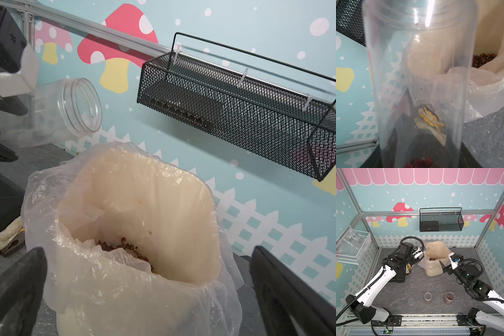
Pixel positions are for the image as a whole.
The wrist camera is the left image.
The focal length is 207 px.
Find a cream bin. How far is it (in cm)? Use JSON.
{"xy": [206, 222], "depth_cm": 30.9}
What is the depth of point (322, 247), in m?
0.555
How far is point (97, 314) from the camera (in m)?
0.195
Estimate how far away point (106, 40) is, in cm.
63.4
